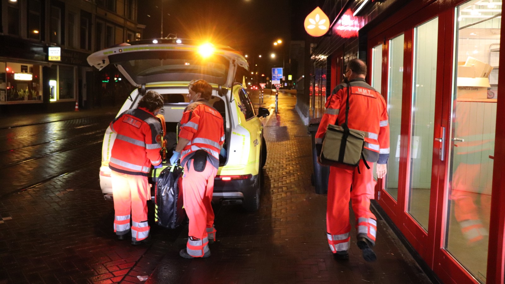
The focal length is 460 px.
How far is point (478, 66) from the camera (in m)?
4.377
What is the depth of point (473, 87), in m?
4.480
